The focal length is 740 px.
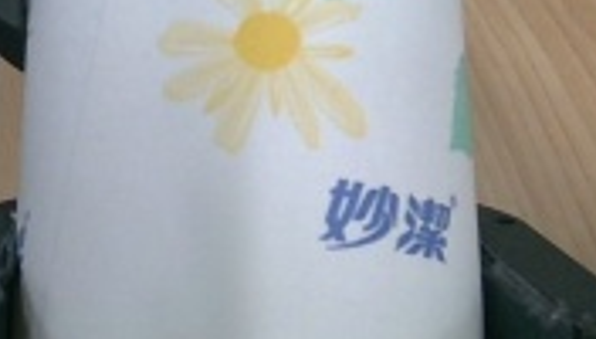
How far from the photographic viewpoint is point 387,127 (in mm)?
79

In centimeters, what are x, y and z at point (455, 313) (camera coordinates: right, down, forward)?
(1.6, 1.5, 8.0)

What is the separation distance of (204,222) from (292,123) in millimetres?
13

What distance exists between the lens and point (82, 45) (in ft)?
0.25

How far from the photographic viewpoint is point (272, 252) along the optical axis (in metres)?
0.07

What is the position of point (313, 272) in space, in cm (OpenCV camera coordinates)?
(0.1, 1.0, 7.3)

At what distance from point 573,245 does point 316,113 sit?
0.619 ft

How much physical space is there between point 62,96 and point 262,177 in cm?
2.4

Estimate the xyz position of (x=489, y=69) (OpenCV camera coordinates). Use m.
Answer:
(0.068, -0.036, 0.288)

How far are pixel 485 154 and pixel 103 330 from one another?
0.21m

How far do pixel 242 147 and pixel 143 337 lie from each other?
0.02 m

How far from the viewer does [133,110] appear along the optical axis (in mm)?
75

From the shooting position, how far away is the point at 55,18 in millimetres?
81

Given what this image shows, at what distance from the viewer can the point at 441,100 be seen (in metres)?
0.08

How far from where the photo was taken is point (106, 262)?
0.237 ft

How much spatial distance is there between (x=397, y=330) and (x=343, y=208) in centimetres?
1.3

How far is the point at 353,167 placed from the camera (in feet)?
0.25

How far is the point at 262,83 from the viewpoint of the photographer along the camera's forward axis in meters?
0.07
